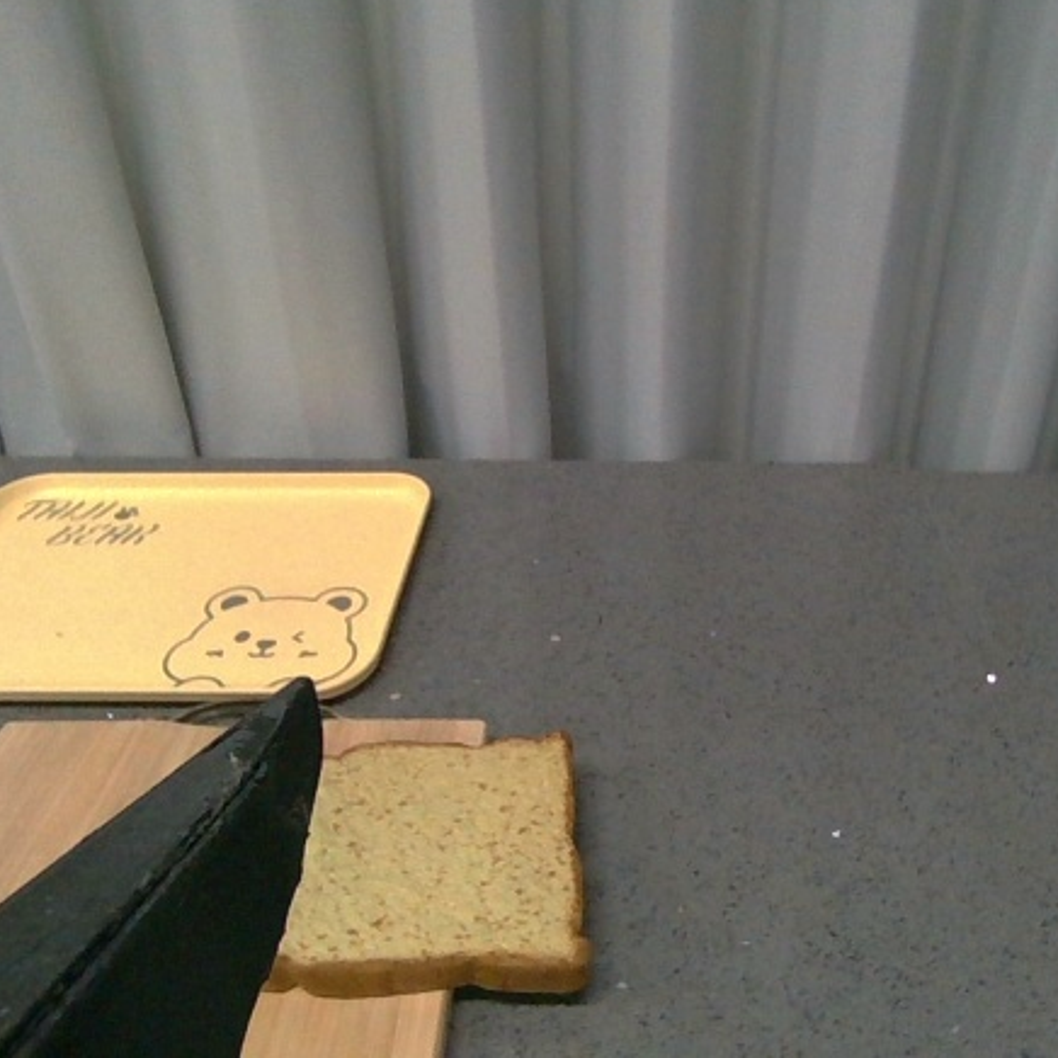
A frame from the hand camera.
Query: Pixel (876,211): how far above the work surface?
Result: Measured up from the work surface, pixel (876,211) is at 19.2 cm.
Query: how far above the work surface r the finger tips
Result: The tool tip's height over the work surface is 28.2 cm.
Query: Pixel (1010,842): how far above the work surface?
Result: Pixel (1010,842) is 0.0 cm above the work surface.
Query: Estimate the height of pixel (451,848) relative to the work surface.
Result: Relative to the work surface, the height of pixel (451,848) is 2.7 cm.
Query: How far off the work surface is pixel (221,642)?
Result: Relative to the work surface, the height of pixel (221,642) is 0.0 cm.
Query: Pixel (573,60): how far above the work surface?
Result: Pixel (573,60) is 28.3 cm above the work surface.
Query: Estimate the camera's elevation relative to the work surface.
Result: The lens's height over the work surface is 35.1 cm.
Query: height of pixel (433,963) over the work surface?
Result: Relative to the work surface, the height of pixel (433,963) is 2.3 cm.
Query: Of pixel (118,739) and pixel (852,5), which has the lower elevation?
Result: The one that's lower is pixel (118,739).
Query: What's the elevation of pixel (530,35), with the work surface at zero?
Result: Measured up from the work surface, pixel (530,35) is at 29.9 cm.
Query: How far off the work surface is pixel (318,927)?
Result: Pixel (318,927) is 2.7 cm above the work surface.
